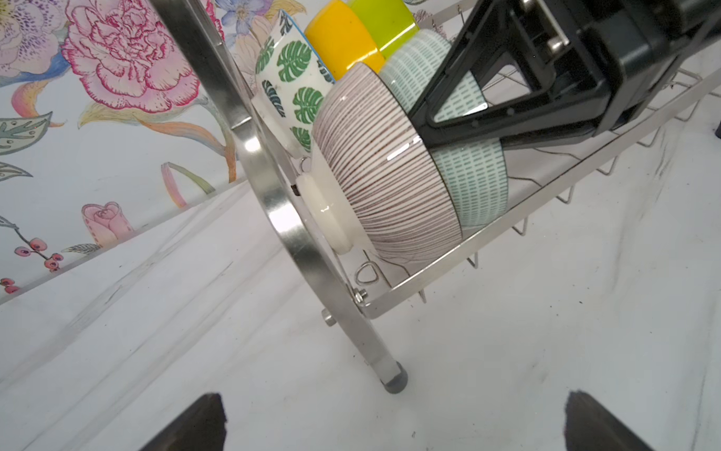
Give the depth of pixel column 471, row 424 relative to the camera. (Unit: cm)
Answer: That's 19.5 centimeters.
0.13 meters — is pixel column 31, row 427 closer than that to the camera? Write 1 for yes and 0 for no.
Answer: 0
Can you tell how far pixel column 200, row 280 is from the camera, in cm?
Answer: The depth is 35.9 centimeters.
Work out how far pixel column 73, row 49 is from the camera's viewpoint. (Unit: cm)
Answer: Roughly 38.3 centimeters from the viewpoint.
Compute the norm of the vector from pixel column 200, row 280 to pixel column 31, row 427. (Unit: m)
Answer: About 0.154 meters.
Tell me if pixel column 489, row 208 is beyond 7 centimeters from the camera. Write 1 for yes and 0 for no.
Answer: 1
